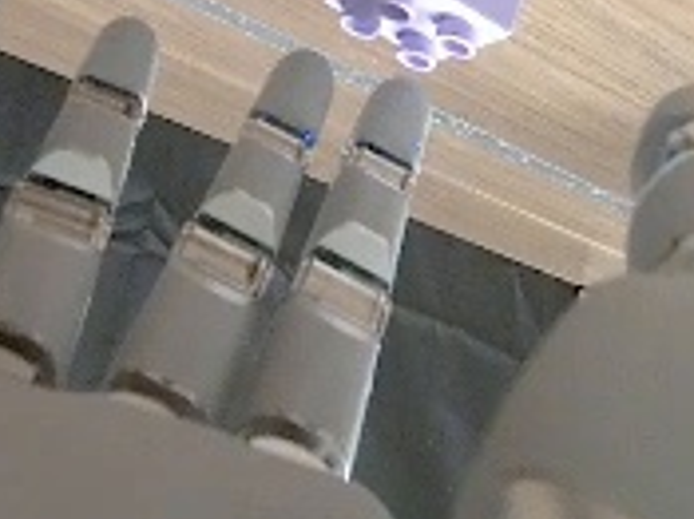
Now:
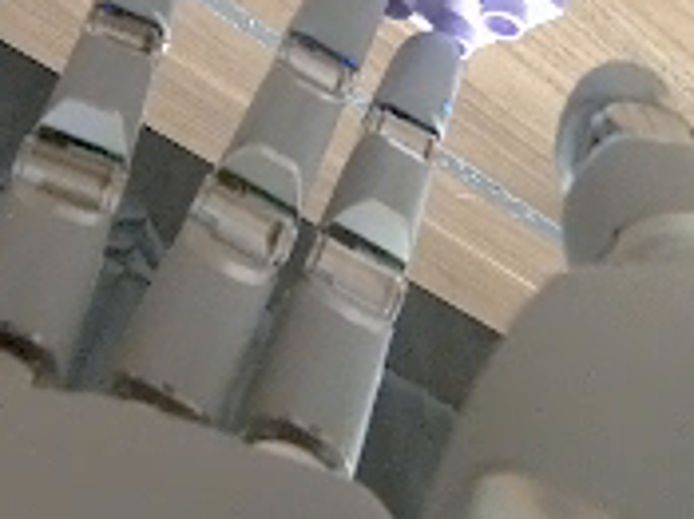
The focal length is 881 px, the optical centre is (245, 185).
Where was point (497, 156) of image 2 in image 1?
[488, 112]
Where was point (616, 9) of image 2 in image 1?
out of view
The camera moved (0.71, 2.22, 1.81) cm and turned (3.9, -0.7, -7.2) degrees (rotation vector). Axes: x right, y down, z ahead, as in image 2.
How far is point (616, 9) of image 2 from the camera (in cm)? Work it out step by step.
Match in image 1: out of view, so can't triangulate
Depth by eye ≈ 23.8 cm
